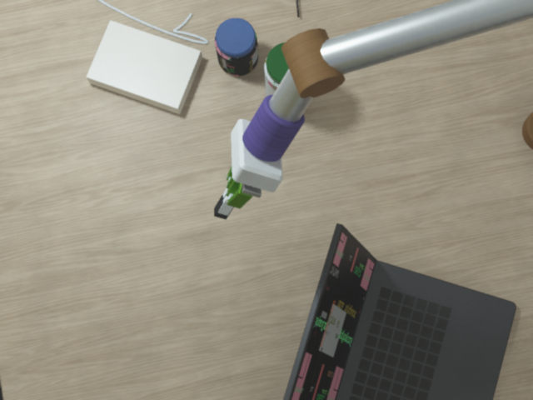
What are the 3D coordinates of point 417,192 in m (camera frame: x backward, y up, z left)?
(-1.396, 0.013, -0.240)

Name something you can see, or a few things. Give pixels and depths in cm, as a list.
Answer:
- box (144,67): 141.5 cm

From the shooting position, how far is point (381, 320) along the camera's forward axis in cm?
134.3

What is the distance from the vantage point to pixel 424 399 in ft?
4.324

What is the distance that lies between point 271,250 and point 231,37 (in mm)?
337

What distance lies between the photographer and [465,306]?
1.346m

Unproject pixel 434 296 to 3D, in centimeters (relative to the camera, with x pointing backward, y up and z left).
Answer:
(-135.0, -14.8, -25.8)

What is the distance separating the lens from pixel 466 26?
0.894m

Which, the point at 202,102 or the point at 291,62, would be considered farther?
the point at 202,102

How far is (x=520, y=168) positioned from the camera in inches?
55.17

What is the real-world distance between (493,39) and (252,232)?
0.509 metres

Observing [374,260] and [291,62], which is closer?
[291,62]

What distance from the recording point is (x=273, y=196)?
55.09 inches

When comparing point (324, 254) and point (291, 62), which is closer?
point (291, 62)

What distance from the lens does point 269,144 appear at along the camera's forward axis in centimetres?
101.6

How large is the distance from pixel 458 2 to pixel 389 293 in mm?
570

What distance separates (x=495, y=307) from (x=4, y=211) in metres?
0.783

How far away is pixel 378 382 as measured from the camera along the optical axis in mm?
1325
